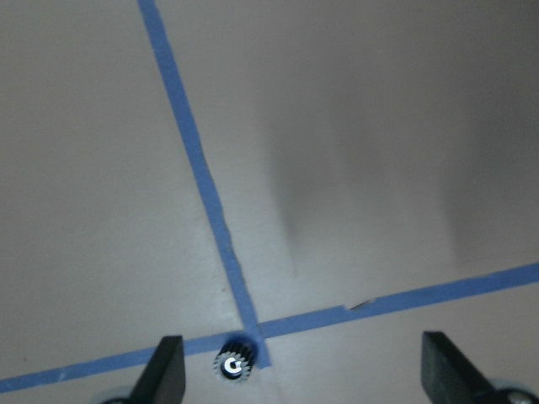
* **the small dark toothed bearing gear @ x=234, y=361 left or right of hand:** left
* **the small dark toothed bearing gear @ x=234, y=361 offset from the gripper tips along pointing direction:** 6.2 cm
